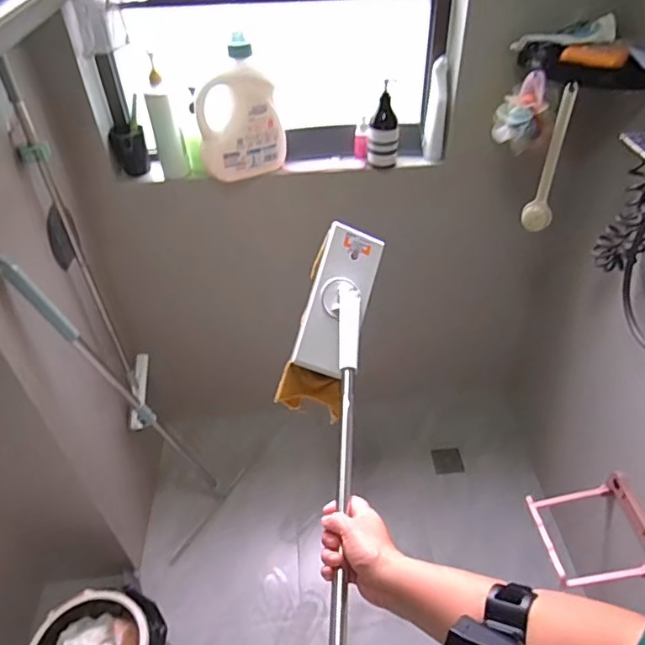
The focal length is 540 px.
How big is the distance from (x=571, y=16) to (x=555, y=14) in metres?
0.053

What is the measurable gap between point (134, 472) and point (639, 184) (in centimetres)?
147.1

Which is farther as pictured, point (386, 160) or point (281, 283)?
point (281, 283)

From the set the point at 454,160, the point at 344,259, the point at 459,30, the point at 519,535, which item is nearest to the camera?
the point at 344,259

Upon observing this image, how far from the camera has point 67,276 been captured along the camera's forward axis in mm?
1238

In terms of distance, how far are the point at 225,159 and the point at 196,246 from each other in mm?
388

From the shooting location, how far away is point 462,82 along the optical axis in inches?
50.65

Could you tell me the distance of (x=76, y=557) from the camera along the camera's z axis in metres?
1.378

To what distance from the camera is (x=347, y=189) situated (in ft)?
4.957

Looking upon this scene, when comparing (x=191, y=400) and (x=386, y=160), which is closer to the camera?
(x=386, y=160)

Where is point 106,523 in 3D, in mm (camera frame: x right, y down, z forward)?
(-557, 519, 1363)

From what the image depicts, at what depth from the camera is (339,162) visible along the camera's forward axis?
1.427 meters

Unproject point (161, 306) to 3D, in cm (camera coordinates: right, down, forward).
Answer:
(-49.7, -4.8, 166.9)

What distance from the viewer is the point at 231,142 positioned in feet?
4.193

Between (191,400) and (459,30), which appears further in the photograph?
(191,400)

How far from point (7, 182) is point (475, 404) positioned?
140.6 cm

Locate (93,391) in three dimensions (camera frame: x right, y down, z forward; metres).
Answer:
(-0.560, 0.170, 1.312)

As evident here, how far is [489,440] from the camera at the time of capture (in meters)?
1.747

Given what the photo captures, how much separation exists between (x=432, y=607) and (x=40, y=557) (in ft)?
4.067

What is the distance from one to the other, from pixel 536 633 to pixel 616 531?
1141mm

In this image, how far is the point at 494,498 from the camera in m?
1.698

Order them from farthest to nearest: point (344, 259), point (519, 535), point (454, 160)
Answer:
point (519, 535)
point (454, 160)
point (344, 259)

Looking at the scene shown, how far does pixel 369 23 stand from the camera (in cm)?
128.8
